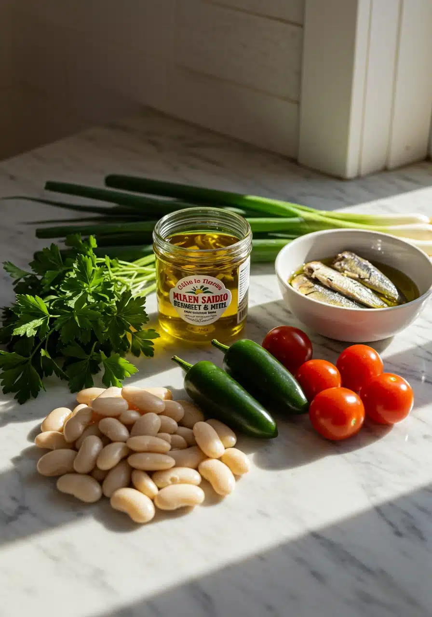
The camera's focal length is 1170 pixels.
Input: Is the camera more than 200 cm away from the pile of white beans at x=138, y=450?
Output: No.
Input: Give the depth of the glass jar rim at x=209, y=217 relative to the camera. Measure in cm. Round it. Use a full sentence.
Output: The depth of the glass jar rim at x=209, y=217 is 84 cm.
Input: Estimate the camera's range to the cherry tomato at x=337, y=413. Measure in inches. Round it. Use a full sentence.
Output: In this image, the depth of the cherry tomato at x=337, y=413 is roughly 28 in.
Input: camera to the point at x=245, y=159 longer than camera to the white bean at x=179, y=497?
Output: Yes.
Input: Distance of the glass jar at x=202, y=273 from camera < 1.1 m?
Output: Yes.
